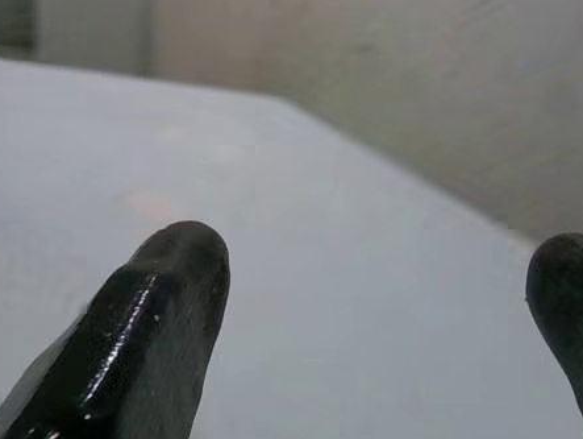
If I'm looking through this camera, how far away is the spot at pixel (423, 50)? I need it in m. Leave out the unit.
0.951
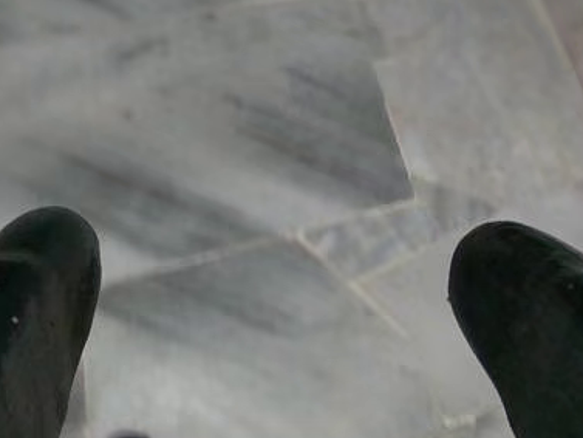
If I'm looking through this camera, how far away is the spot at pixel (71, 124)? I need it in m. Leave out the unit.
0.729
